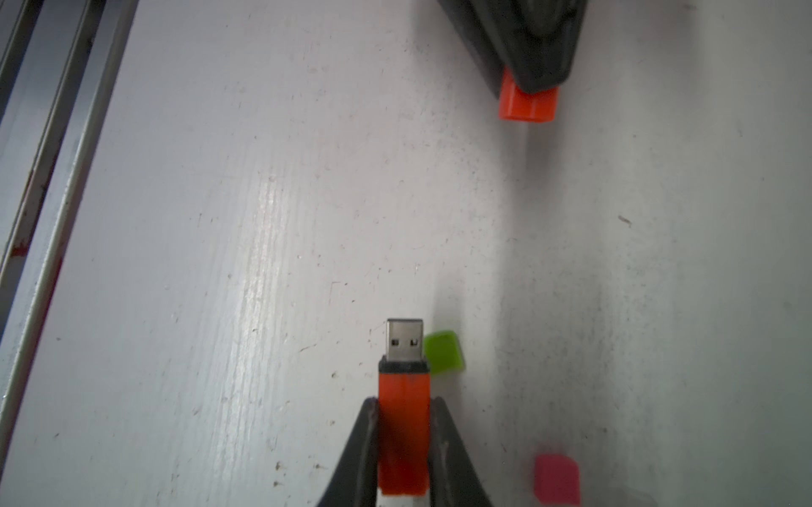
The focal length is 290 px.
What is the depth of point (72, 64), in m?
0.150
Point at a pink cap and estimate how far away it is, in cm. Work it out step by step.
Pixel: (557, 478)
Endpoints: (533, 479), (580, 479)
Apparent size = 580 − 533 = 47 px
Actual size ≈ 2.1 cm
Distance from the camera = focal length × actual size ÷ apparent size = 290 × 2.1 ÷ 47 = 13.0 cm
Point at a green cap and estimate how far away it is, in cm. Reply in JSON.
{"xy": [444, 352], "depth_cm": 13.6}
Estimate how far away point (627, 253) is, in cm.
16.2
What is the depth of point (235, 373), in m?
0.133
